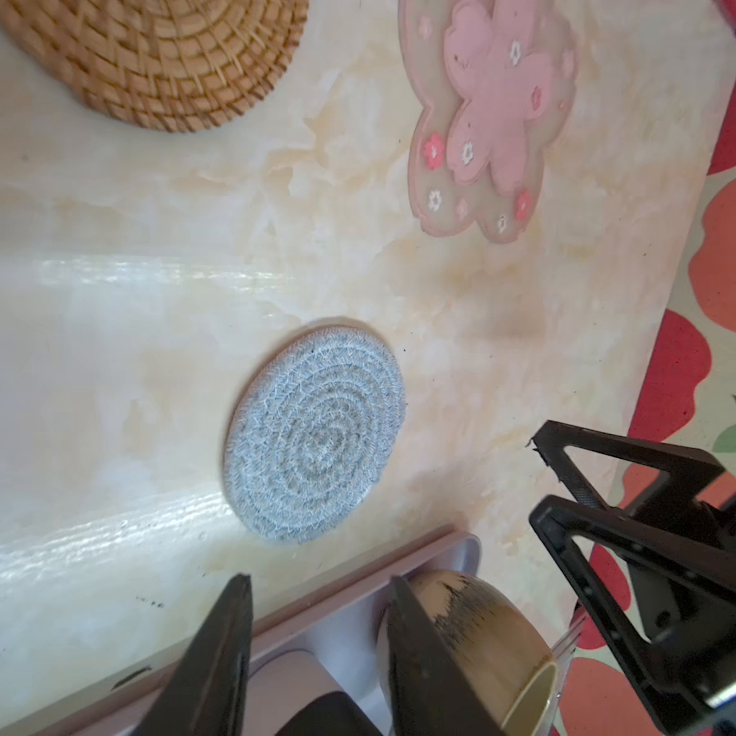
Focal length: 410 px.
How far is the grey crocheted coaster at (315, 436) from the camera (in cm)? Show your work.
Actual size ≈ 10.7 cm
Opposite edges: (264, 538), (359, 325)
Size in the image = √((359 − 264)² + (538 − 325)²) = 233 px
Distance = focal length × actual size ÷ size in the image = 410 × 10.7 ÷ 233 = 18.8 cm
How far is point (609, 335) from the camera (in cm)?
40.7
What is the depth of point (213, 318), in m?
0.161
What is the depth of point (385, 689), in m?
0.296
